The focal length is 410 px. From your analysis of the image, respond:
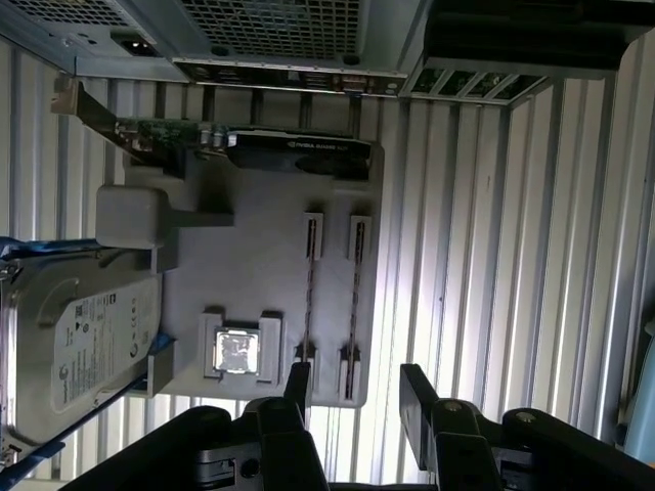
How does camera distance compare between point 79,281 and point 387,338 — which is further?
point 387,338

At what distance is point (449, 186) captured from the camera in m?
0.32

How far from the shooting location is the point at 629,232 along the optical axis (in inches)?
12.76

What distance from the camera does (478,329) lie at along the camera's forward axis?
0.33m

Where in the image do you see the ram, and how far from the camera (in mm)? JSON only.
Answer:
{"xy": [355, 296], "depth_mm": 322}

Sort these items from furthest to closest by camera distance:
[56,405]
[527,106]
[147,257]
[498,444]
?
1. [527,106]
2. [147,257]
3. [56,405]
4. [498,444]

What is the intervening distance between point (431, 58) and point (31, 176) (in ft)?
1.07

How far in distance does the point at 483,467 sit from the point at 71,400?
0.23 m

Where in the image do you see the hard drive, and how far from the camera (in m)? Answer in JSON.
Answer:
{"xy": [82, 337], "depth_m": 0.229}

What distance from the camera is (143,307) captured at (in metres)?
0.29

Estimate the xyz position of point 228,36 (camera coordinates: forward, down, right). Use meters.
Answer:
(0.228, -0.121, -0.056)

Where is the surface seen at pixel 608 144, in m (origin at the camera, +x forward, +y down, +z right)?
(0.319, -0.084, 0.223)

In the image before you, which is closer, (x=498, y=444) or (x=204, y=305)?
(x=498, y=444)

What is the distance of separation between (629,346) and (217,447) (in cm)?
36.2

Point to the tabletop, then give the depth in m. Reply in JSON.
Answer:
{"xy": [461, 255], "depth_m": 0.326}

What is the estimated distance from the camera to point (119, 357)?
10.48 inches

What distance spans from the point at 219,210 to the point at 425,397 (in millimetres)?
239

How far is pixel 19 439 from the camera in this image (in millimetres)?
192

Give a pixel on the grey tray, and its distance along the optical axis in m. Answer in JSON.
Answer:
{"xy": [256, 268], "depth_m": 0.323}

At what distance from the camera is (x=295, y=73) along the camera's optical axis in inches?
10.78

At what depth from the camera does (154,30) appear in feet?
0.75
